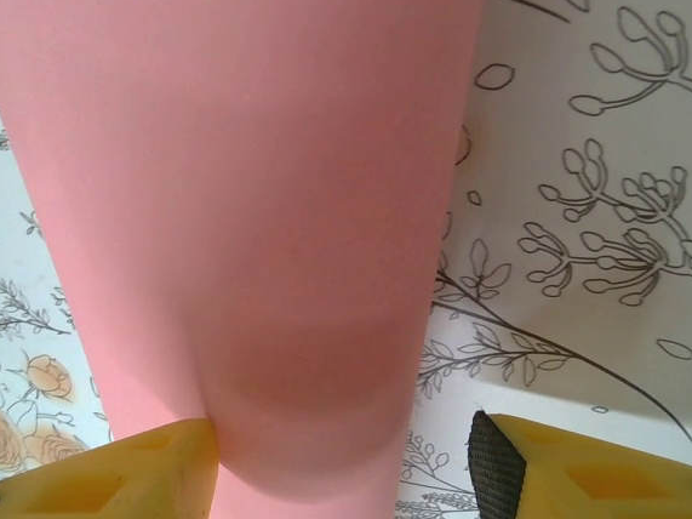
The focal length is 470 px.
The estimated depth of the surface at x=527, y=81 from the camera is 0.08 meters.
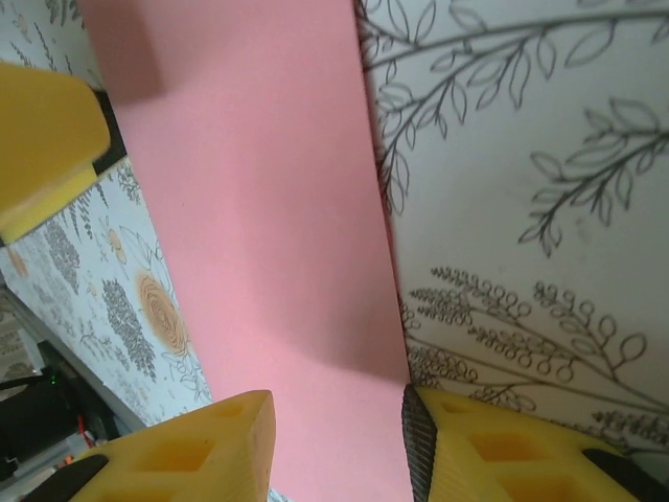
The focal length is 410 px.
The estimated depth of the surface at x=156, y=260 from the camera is 0.17 meters.
